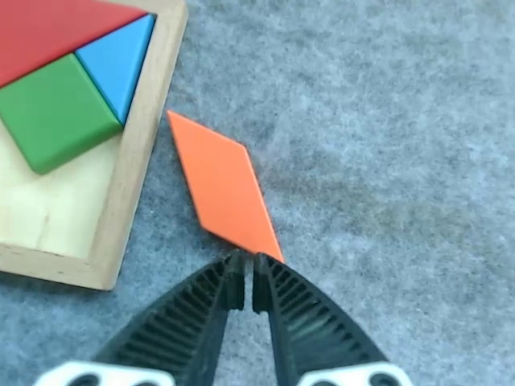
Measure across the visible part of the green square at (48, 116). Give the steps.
Physical size ≈ 3.5 cm
Endpoints: (13, 137), (96, 89)
Size in pixels = √((96 - 13)² + (137 - 89)²) = 96 px
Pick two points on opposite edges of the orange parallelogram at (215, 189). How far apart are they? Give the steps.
Physical size ≈ 2.5 cm
Endpoints: (192, 197), (255, 176)
Size in pixels = √((255 - 192)² + (197 - 176)²) = 66 px
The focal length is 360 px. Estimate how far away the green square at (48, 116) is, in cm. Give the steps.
Distance from the camera = focal length × physical size / size in pixels = 360 × 3.5 / 96 = 13.1 cm
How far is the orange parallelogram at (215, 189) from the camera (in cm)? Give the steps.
Distance from the camera = focal length × physical size / size in pixels = 360 × 2.5 / 66 = 13.6 cm
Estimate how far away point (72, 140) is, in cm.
13.6
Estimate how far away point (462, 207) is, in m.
0.15
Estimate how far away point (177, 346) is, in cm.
8.3
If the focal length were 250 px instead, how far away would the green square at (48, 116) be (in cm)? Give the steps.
Distance from the camera = focal length × physical size / size in pixels = 250 × 3.5 / 96 = 9.1 cm
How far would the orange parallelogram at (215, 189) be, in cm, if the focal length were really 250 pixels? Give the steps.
Distance from the camera = focal length × physical size / size in pixels = 250 × 2.5 / 66 = 9.5 cm
